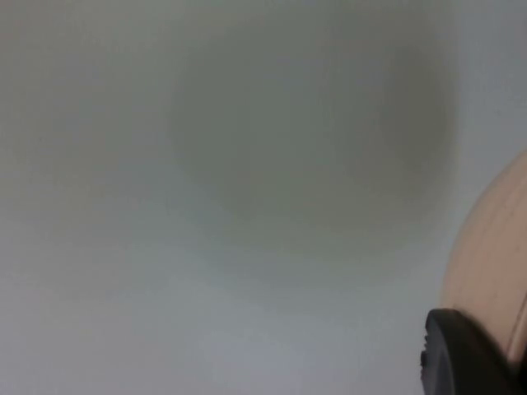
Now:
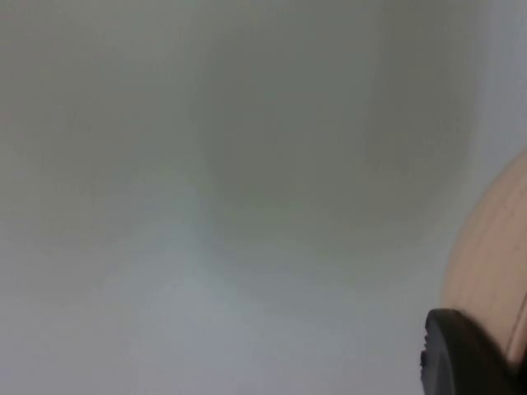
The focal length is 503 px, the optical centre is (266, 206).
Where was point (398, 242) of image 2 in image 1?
[434, 230]
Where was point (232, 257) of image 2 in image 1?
[284, 252]
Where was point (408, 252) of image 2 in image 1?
[444, 239]
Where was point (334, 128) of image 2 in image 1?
[367, 131]
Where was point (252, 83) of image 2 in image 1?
[291, 98]
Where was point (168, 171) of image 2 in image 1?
[224, 180]
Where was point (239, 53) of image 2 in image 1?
[278, 72]
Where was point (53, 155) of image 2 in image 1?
[129, 174]
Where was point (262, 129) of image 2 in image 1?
[303, 137]
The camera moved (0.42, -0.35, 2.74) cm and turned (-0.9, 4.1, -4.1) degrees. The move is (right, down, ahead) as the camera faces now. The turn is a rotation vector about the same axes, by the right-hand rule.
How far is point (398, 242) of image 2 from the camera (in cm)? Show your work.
In image 1: (434, 230)
Lens distortion: small
Without the rotation = (434, 230) rotated by (0.9, -4.1, 4.1) degrees = (393, 232)
Disparity in y = 232 − 242 = -10 px
Pixels from centre = 232 − 206 = 26 px
Depth = (focal length × move down − pixels from centre × move ahead) / disparity = (503 × (-0.35) − 26 × 2.74) / (-10) = (-176.05 − 71.24) / (-10) = -247.29 / (-10) = 24.7 cm
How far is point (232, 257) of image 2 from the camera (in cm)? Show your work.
In image 1: (284, 252)
Lens distortion: small
Without the rotation = (284, 252) rotated by (0.9, -4.1, 4.1) degrees = (245, 244)
Disparity in x = 245 − 232 = 13 px
Pixels from centre = 245 − 266 = -21 px
Depth = (focal length × move right − pixels from centre × move ahead) / disparity = (503 × 0.42 − (-21) × 2.74) / 13 = (211.26 − (-57.54)) / 13 = 268.8 / 13 = 20.7 cm
